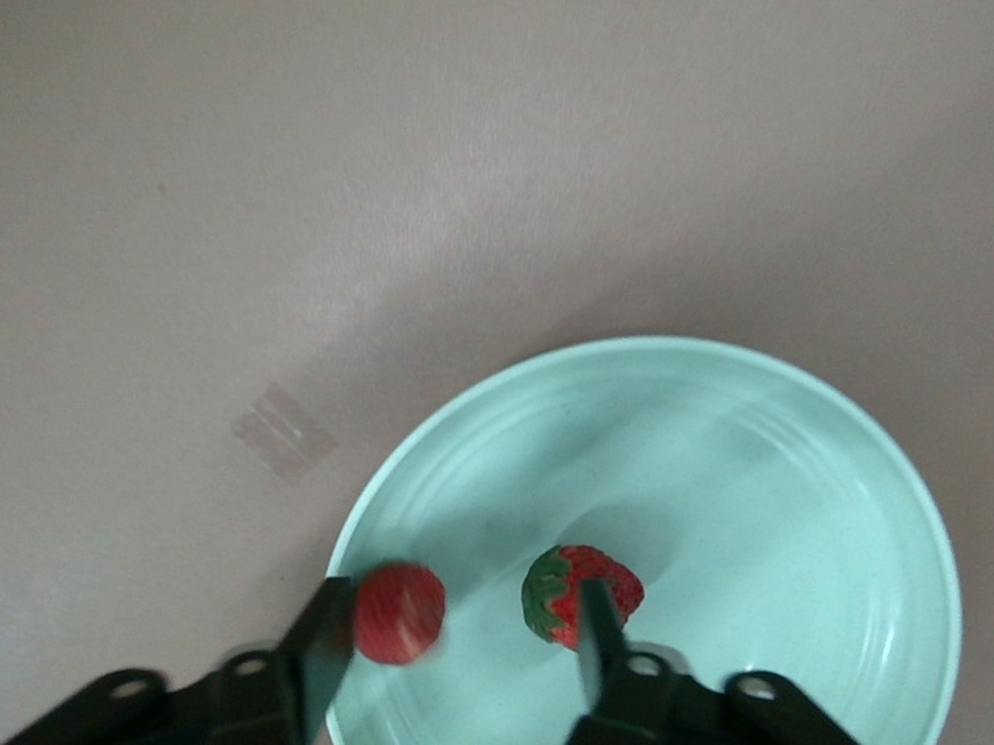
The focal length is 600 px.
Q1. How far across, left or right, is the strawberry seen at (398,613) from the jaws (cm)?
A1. 1.8 left

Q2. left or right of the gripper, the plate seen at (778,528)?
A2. right

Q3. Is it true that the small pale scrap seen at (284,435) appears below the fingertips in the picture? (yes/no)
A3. No.

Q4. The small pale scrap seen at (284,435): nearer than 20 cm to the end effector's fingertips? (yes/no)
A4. Yes.

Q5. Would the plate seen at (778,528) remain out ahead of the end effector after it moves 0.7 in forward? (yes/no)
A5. Yes.

